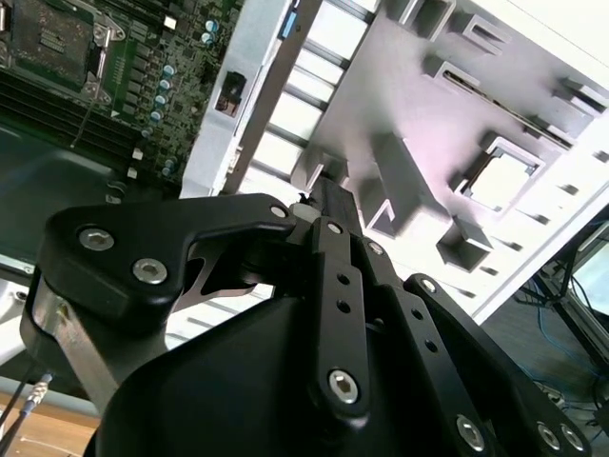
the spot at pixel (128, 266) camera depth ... 7 cm.
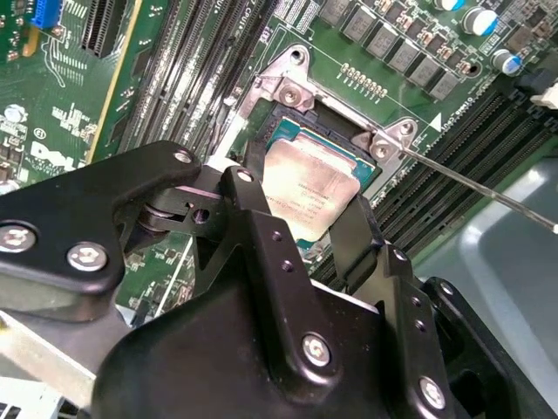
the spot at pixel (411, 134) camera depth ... 15 cm.
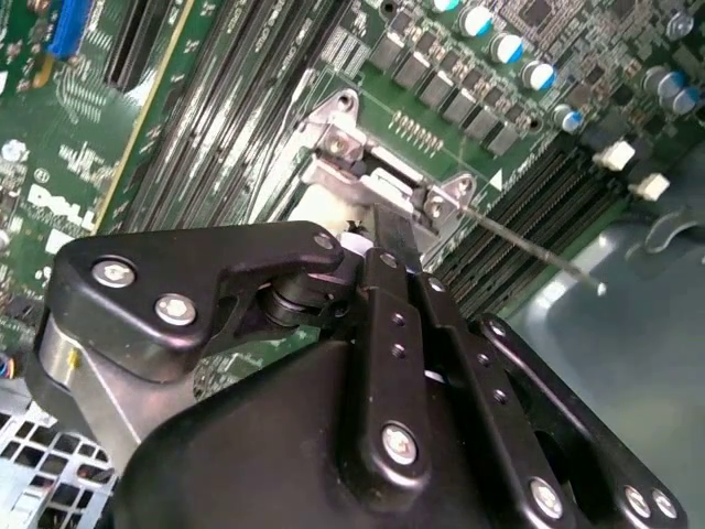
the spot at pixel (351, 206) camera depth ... 17 cm.
